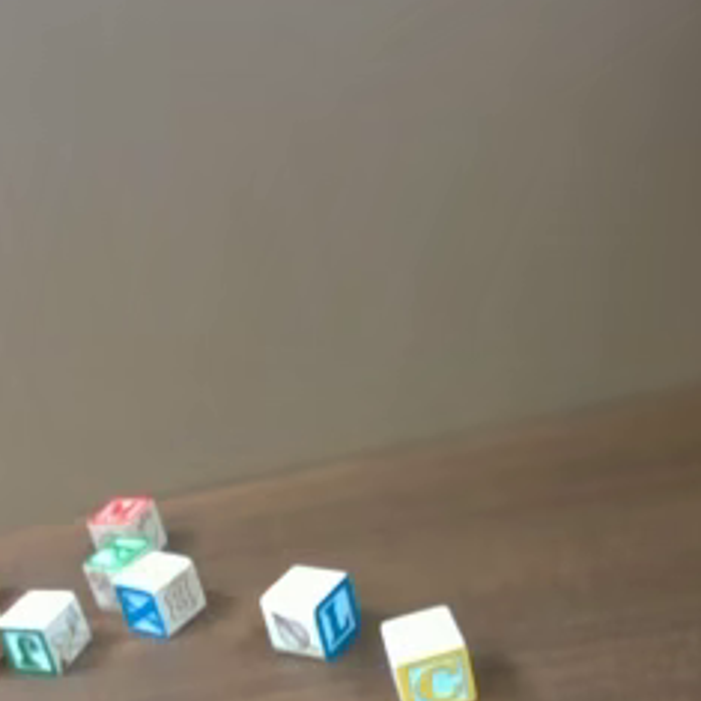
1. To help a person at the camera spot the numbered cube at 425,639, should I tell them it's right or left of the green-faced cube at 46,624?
Right.
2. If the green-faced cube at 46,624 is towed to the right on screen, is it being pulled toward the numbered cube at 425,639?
Yes.
